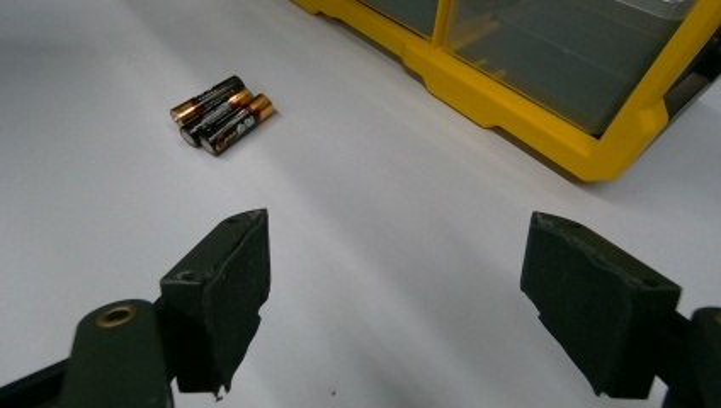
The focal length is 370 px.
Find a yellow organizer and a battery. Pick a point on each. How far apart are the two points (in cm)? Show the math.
Yellow organizer: pixel (534, 63), depth ≈ 20.1 cm
Battery: pixel (250, 114), depth ≈ 22.9 cm
Offset across the image ≈ 16.5 cm
Depth offset = 22.9 - 20.1 = 2.8 cm
Total distance = √(offset across the image² + depth offset²) = √(16.5² + 2.8²) = 16.7 cm
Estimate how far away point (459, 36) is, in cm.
23.1
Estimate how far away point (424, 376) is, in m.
0.146
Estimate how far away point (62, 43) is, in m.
0.302
